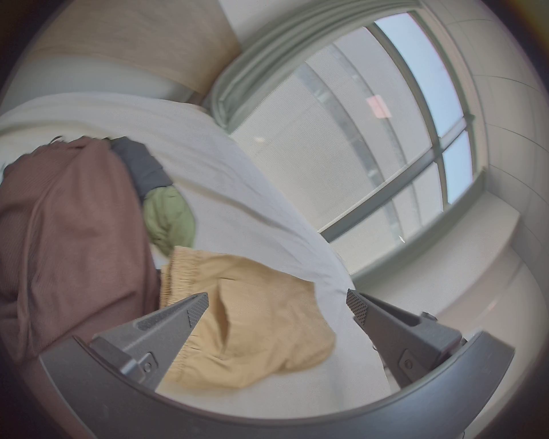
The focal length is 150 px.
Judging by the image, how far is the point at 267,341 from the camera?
210mm

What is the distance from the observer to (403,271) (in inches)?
58.37

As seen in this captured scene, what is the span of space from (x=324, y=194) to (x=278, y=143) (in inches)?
24.24

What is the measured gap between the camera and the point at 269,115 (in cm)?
96.1

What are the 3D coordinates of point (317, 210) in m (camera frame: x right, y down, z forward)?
(0.418, -0.088, 1.400)

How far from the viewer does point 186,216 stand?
0.233 meters

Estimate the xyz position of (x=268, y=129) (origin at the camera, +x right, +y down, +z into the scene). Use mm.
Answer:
(-44, -682, 1018)

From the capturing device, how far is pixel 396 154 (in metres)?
1.081

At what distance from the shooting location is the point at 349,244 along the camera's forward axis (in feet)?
4.869

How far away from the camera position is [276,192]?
98.8 centimetres

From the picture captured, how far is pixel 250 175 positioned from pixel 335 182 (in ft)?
2.731

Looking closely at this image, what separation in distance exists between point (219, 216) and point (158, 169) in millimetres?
185

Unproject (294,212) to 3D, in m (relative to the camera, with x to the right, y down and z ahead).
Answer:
(0.151, -0.055, 1.086)

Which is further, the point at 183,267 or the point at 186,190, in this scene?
the point at 186,190

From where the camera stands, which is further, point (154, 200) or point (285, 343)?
point (285, 343)

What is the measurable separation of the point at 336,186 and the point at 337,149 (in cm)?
33.5

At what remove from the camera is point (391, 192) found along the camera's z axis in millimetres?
1163

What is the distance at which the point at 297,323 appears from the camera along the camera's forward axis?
0.314 m

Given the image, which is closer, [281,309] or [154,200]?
[154,200]

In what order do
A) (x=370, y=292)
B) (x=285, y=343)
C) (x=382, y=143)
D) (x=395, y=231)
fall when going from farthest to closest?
1. (x=370, y=292)
2. (x=395, y=231)
3. (x=382, y=143)
4. (x=285, y=343)

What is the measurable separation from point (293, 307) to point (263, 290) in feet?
0.417

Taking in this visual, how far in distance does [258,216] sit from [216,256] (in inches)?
13.73

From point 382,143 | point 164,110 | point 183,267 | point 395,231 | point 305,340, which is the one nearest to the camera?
point 183,267
